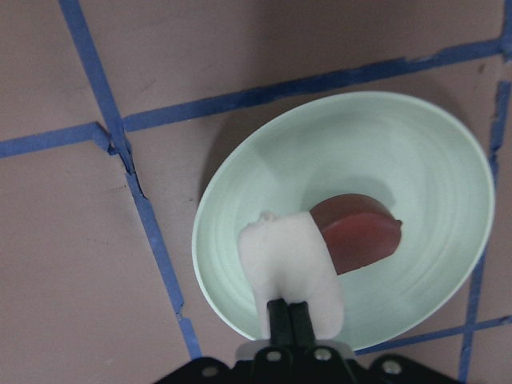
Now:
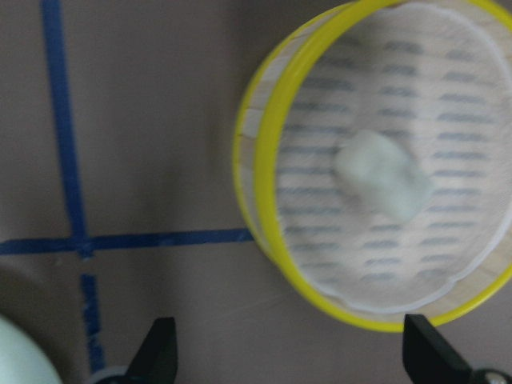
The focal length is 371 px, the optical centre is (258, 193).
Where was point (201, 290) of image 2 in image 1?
out of view
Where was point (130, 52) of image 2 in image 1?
out of view
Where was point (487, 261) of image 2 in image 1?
out of view
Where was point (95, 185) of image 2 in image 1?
out of view
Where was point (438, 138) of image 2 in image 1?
out of view
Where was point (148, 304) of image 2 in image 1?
out of view
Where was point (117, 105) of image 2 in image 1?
out of view
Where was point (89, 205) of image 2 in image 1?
out of view
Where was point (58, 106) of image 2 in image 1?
out of view
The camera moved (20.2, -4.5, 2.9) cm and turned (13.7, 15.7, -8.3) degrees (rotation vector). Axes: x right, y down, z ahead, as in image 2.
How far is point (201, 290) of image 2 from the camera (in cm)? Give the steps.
Same point in image 1: out of view, so can't triangulate
Estimated depth ≈ 26.9 cm
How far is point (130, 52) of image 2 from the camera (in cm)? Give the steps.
Same point in image 1: out of view, so can't triangulate
Estimated depth ≈ 21.6 cm
